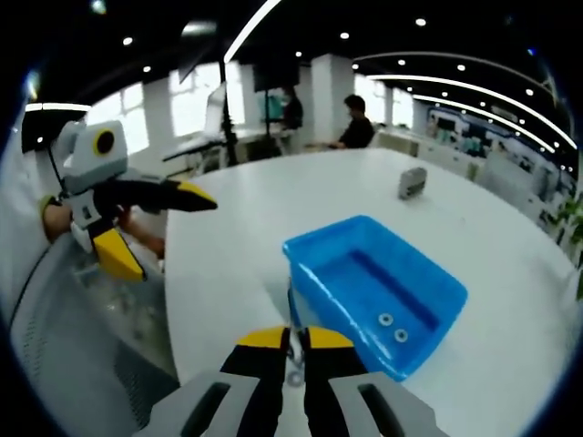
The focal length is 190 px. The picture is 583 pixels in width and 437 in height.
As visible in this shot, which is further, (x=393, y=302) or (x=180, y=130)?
(x=180, y=130)

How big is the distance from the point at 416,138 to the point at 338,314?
3.114 metres

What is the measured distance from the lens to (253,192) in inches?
17.92

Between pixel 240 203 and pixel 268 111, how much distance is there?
1562 mm

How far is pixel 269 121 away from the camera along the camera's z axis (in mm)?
1613

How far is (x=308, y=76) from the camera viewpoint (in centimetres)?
341.6

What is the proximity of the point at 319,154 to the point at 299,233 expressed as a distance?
613mm

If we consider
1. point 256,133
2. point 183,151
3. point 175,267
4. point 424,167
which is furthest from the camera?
point 256,133

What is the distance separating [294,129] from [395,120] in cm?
453.4

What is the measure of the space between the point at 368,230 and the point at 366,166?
0.514 metres

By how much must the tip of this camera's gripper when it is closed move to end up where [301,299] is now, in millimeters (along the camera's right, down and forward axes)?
(5, 12, 76)

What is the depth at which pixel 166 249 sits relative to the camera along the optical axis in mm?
277

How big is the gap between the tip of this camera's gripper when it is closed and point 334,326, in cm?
4.8

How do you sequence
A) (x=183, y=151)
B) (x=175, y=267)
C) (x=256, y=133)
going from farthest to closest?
(x=256, y=133)
(x=183, y=151)
(x=175, y=267)

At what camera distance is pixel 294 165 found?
2.133 feet

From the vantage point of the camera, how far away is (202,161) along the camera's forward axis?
6.490 feet

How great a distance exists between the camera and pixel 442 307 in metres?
0.145

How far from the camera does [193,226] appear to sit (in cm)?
33.6

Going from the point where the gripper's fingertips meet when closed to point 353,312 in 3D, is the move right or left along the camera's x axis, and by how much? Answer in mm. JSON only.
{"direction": "right", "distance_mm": 58}

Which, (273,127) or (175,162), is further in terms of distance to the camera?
(175,162)

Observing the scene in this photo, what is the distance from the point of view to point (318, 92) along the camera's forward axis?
10.194ft

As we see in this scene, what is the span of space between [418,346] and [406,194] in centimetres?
36.0

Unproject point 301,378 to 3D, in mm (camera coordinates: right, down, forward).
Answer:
(7, 124, 129)

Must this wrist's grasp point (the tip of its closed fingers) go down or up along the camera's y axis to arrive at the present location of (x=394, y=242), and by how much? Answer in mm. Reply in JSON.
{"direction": "up", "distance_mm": 49}

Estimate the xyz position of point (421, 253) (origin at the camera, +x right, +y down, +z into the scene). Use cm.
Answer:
(13.4, 2.3, 17.1)

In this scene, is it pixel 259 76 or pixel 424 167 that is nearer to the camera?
pixel 424 167

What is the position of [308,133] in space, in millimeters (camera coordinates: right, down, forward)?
(335, -2311, 4100)
